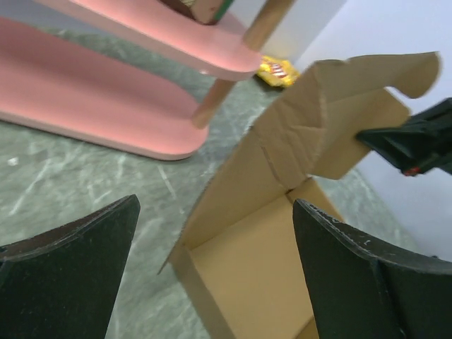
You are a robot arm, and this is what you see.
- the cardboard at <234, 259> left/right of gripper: Right
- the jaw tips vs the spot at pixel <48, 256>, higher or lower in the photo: Higher
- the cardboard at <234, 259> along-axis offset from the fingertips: 0.074 metres
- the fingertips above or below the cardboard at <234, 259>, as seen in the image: Above
